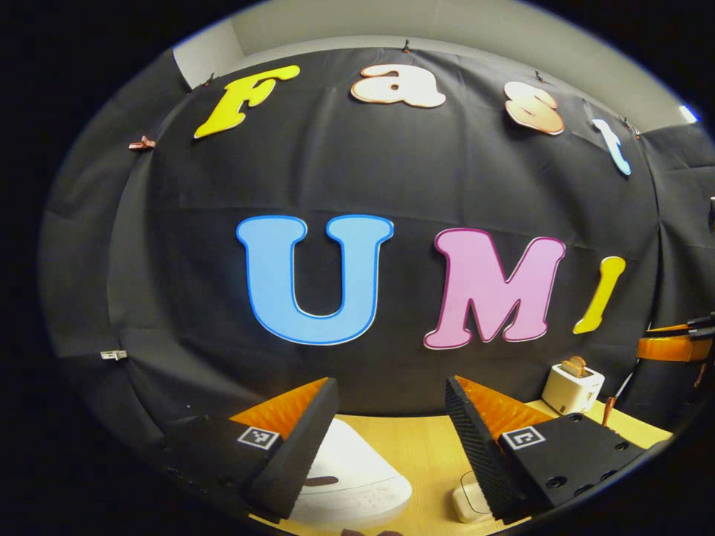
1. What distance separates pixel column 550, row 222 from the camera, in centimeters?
It's roughly 42.7 cm from the lens.
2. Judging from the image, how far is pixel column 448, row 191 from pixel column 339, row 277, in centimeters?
30.7 cm or so.
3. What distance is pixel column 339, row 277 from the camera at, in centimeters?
About 48.7 cm from the camera.
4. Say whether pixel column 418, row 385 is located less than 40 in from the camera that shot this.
yes
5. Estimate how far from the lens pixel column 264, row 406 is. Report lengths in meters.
Its depth is about 0.094 m.
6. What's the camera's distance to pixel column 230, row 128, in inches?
Maybe 18.5 in.
